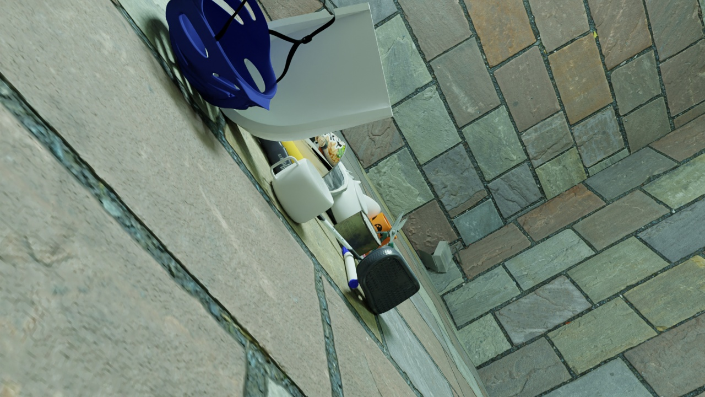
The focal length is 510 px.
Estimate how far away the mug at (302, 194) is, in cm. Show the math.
Edges: (283, 158), (316, 217)
True size ≈ 10.9 cm
Apparent size = sqrt((316 - 283)^2 + (217 - 158)^2) = 68 px
Distance = focal length * true size / apparent size = 510 * 10.9 / 68 = 81.8 cm
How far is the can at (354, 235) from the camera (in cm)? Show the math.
Edges: (348, 217), (367, 253)
True size ≈ 9.0 cm
Apparent size = sqrt((367 - 348)^2 + (253 - 217)^2) = 41 px
Distance = focal length * true size / apparent size = 510 * 9.0 / 41 = 112.0 cm
